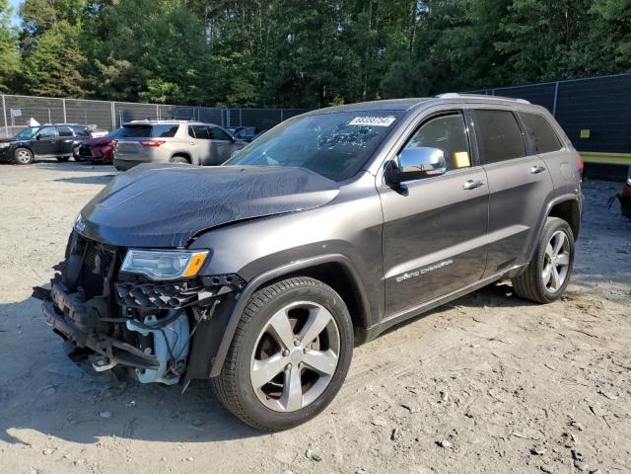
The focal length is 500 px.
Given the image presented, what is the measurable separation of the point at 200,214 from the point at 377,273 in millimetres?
1110

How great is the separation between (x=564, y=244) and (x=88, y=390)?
4143 mm

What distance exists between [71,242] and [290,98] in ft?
110

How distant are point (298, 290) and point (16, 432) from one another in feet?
5.67

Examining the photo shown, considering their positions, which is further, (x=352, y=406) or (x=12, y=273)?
(x=12, y=273)

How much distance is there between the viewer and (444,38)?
25.1 m

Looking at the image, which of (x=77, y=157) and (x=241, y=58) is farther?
(x=241, y=58)

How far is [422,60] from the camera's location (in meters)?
28.4

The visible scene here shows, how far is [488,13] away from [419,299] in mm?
22221

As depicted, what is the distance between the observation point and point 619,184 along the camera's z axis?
13.0 metres

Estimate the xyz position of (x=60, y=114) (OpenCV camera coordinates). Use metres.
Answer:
(-13.23, -6.37, 25.92)

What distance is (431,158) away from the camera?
2.99 meters

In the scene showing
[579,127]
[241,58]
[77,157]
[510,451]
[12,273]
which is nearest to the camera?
[510,451]

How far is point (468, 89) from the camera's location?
2403cm

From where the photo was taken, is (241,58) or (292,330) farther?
(241,58)

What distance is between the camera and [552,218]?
4496 millimetres

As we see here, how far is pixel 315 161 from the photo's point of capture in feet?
10.9

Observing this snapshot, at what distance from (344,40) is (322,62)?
2.61 meters

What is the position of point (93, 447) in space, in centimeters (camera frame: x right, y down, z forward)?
(-115, 109, 259)

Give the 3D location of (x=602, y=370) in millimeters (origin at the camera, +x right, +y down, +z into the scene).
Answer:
(1925, 895, 3344)

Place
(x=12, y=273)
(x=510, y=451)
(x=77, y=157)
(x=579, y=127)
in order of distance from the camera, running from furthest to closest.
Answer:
1. (x=77, y=157)
2. (x=579, y=127)
3. (x=12, y=273)
4. (x=510, y=451)

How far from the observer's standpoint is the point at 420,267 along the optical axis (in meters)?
3.23

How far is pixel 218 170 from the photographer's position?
130 inches
